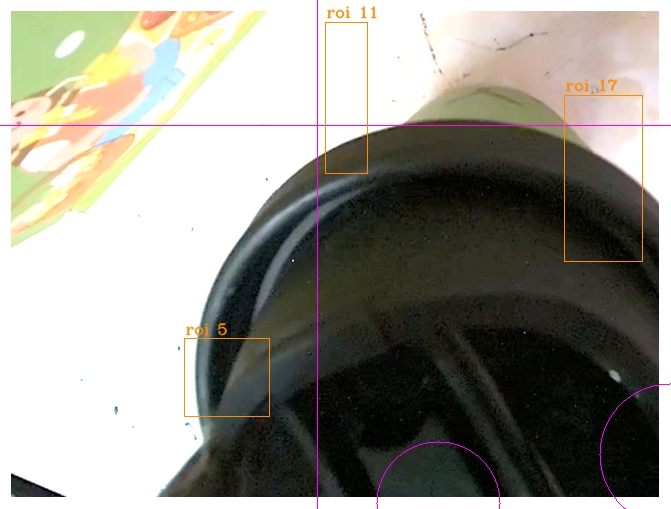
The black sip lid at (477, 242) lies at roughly 80 millimetres from the camera.
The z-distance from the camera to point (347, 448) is 89 millimetres.
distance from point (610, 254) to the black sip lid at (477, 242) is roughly 20 millimetres
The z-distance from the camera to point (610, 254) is 84 millimetres.
